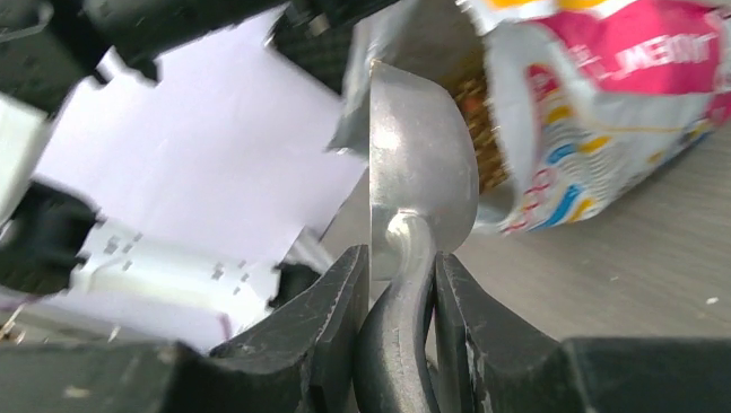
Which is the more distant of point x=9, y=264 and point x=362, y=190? point x=362, y=190
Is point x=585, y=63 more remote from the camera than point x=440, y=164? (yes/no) yes
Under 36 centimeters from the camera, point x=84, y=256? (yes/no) no
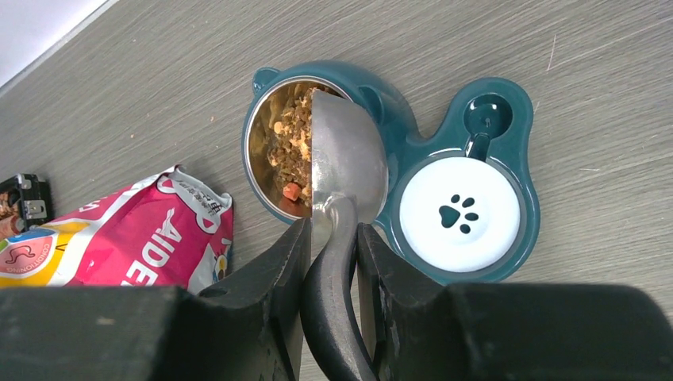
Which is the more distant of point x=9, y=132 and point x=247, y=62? point x=9, y=132
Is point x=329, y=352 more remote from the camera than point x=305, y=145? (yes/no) no
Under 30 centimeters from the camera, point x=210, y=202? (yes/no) no
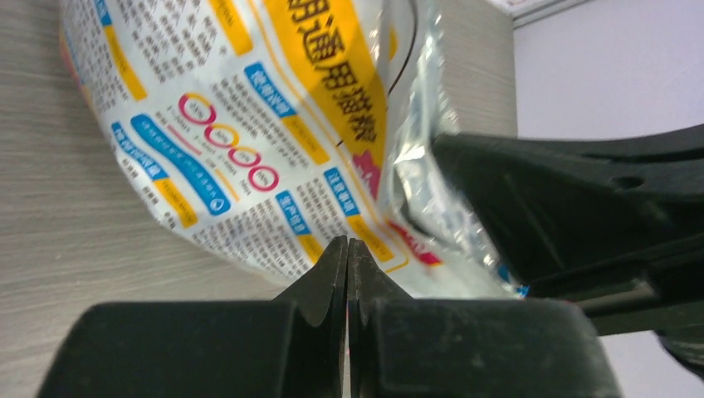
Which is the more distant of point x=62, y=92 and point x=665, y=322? point x=62, y=92
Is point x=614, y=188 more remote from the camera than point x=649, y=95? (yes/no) no
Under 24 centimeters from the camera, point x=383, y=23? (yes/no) yes
